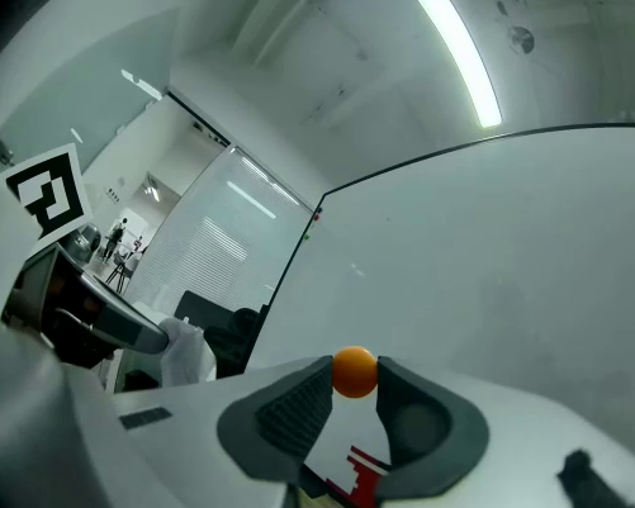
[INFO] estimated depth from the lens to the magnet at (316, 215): 0.9 m
